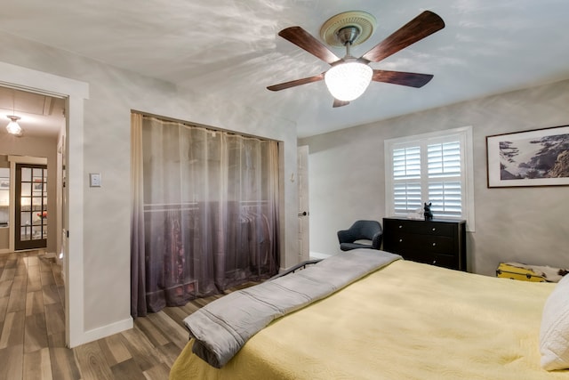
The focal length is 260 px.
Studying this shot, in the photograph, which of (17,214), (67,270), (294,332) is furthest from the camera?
(17,214)

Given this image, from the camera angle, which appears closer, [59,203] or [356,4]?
[356,4]

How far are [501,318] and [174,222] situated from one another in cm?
288

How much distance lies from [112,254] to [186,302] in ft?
3.36

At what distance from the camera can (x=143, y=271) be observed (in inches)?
104

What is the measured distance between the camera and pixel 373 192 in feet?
13.6

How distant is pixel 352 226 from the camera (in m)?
4.22

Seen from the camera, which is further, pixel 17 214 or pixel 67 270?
pixel 17 214

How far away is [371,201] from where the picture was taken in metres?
4.17

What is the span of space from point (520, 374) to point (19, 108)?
529 cm

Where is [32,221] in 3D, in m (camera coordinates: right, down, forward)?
(-5.73, 0.71, 5.80)

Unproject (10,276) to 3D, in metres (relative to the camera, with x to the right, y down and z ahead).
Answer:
(-4.11, 1.29, 3.82)

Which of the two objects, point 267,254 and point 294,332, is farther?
point 267,254

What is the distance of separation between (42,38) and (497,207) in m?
4.80

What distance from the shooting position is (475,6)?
1.63 meters

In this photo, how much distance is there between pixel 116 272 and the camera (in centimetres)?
230

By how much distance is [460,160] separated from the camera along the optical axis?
3371 mm

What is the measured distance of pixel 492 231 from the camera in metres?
3.15

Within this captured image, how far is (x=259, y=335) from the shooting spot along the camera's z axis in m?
1.11

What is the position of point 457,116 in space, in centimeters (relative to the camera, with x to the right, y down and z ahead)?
(230, -98, 339)

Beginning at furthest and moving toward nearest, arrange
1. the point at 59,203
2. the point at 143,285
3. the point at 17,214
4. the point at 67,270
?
the point at 17,214 → the point at 59,203 → the point at 143,285 → the point at 67,270

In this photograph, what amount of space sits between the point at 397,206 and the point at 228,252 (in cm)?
259

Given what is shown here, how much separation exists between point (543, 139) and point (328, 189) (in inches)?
114
